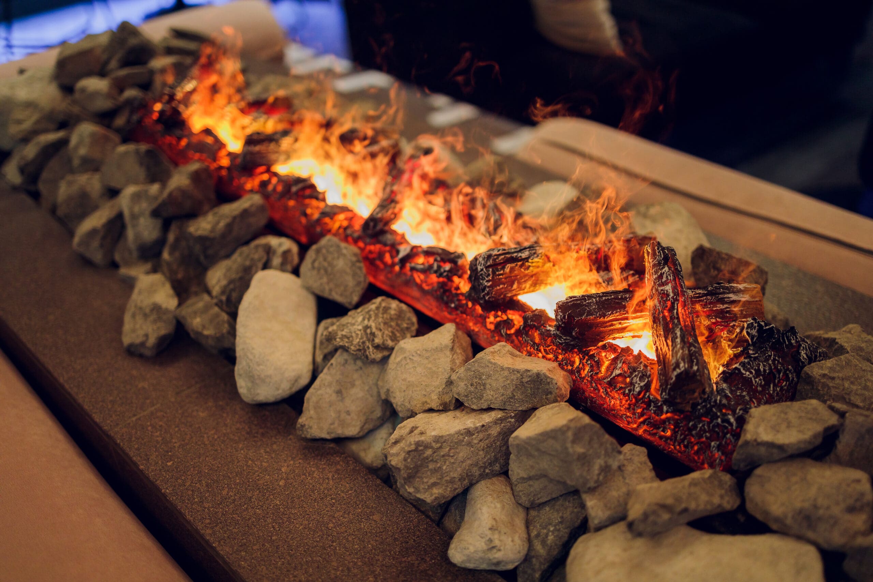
Operator: From this vantage point, how far off is the burning log at (x=673, y=331)? In m, please.
Robot: 0.651m
Operator: Checking: how far is the burning log at (x=673, y=331) from the stone at (x=450, y=450)? In m, please.
Robot: 0.214m
Operator: How far is the point at (x=168, y=329) away from the point at (x=121, y=419)? In m, please.
Robot: 0.132m
Operator: How far into the scene is the stone at (x=450, y=450), counting from the camera? In m, please.
Robot: 0.667m
Operator: does the point at (x=121, y=419) sit further than 1.9m away from the lens
Robot: no
